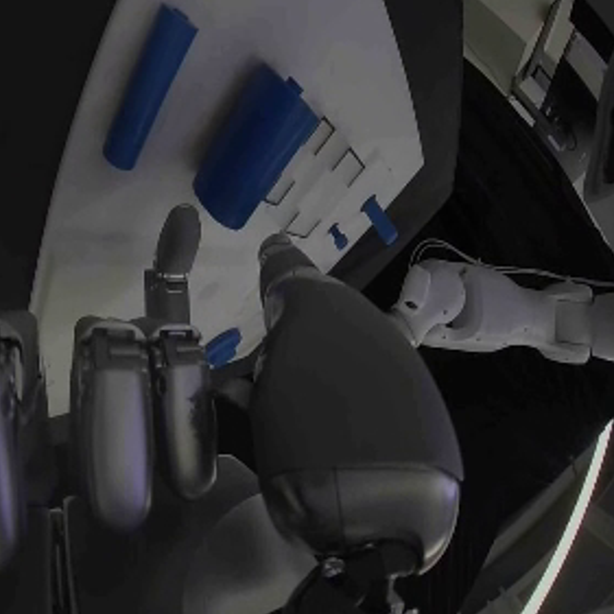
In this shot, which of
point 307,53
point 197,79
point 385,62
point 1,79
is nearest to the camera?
point 1,79

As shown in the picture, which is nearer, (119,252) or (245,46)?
(245,46)

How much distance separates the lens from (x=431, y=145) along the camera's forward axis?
1.177 ft

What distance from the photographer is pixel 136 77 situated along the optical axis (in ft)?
0.24

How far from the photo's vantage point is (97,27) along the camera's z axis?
0.06 meters

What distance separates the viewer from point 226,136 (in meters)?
0.12

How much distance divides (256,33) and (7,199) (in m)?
0.12

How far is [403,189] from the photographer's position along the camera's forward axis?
0.40 m

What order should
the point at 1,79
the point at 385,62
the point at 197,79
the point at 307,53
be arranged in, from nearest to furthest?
1. the point at 1,79
2. the point at 197,79
3. the point at 307,53
4. the point at 385,62

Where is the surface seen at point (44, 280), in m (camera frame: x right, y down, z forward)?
(-0.130, -0.010, 0.107)

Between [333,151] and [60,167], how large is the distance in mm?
156

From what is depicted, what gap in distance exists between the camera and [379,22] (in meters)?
0.15

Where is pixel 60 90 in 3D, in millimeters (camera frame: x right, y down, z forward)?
(-80, -62, 65)

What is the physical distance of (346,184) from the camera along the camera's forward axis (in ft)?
0.73

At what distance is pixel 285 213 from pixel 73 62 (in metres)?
0.15

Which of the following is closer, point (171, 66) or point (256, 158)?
point (171, 66)

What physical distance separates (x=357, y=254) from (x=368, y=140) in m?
0.25

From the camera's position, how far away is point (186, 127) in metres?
0.11

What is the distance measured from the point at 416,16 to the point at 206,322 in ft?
0.89

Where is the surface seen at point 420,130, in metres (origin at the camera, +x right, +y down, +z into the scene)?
(0.133, -0.149, 0.299)

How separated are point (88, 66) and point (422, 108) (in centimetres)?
29.2

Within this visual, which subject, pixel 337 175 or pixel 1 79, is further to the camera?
pixel 337 175

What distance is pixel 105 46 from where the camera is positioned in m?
0.07
